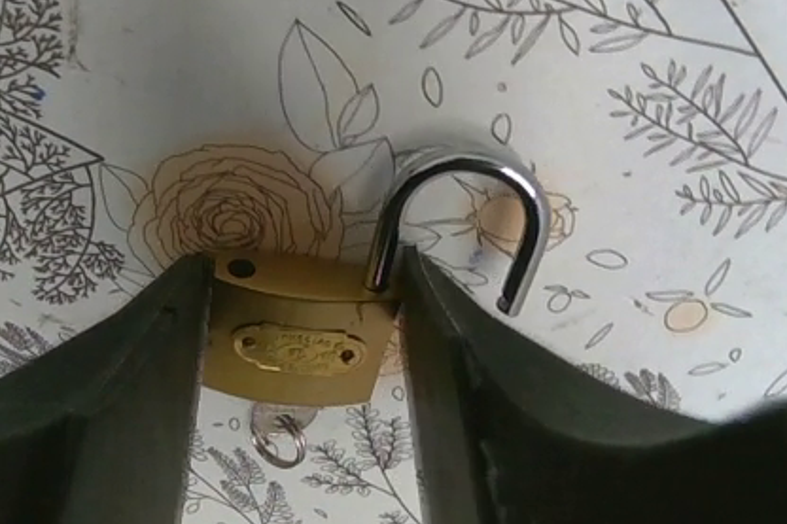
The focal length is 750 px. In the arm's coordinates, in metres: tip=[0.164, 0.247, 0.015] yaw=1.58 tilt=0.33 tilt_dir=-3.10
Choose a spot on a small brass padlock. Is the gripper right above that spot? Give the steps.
Small brass padlock: pixel (299, 326)
Going straight down, the gripper lands at: (304, 270)
Gap right in the picture ≈ 0.000 m
Gap up in the picture ≈ -0.006 m
Picture right, in the arm's axes = (cos(yaw), sin(yaw)) = (cos(1.58), sin(1.58)) = (-0.009, 1.000)
Picture up, in the arm's axes = (-sin(yaw), cos(yaw)) = (-1.000, -0.009)
Move = gap right * picture right + gap up * picture up = 0.000 * (-0.009, 1.000) + (-0.006) * (-1.000, -0.009) = (0.006, 0.000) m
Goal = tip + move = (0.164, 0.247) + (0.006, 0.000) = (0.170, 0.247) m
Distance to move = sqrt(0.006^2 + 0.000^2) = 0.006 m
Lined up (within 0.02 m)? 0.006 < 0.02, so yes
